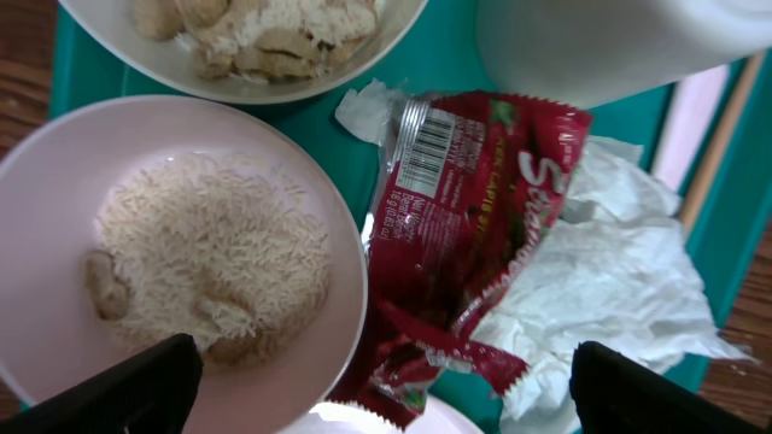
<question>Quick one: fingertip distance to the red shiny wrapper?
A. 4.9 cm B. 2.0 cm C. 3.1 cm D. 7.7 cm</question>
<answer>D</answer>
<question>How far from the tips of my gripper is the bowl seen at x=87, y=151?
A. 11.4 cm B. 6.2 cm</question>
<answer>A</answer>
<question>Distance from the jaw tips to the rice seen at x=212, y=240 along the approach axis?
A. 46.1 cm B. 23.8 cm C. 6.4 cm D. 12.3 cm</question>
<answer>C</answer>
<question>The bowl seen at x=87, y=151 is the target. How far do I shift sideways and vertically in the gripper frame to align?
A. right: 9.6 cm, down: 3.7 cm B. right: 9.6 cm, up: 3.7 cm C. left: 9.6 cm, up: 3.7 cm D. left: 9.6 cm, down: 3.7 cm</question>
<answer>C</answer>
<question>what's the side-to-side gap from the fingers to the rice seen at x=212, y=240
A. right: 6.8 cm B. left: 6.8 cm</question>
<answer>B</answer>
